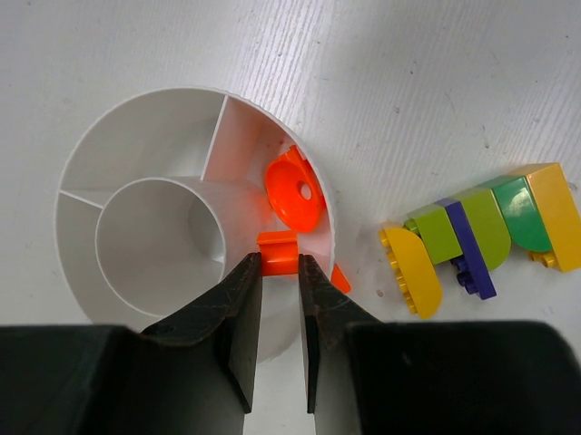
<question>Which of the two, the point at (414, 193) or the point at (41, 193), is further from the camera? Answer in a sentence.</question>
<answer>The point at (41, 193) is the farther one.</answer>
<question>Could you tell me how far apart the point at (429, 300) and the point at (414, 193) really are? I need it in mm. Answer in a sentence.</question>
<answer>I'd say 73 mm.</answer>
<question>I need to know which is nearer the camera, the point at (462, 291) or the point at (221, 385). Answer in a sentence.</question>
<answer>That's the point at (221, 385).</answer>
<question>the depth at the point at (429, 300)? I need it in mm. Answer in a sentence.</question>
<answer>I'd say 224 mm.</answer>
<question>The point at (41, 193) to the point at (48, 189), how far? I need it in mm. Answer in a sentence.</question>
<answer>The distance is about 8 mm.</answer>
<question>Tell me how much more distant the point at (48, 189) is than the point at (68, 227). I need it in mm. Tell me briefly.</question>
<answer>Looks like 100 mm.</answer>
